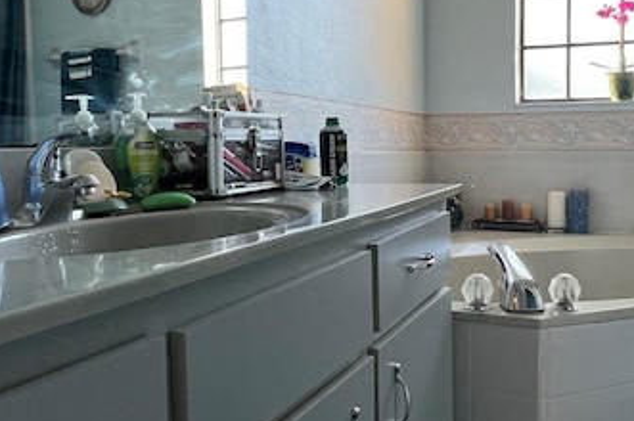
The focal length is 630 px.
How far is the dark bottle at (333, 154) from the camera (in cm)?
165.1
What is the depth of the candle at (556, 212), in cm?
277.5
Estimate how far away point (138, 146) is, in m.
1.269
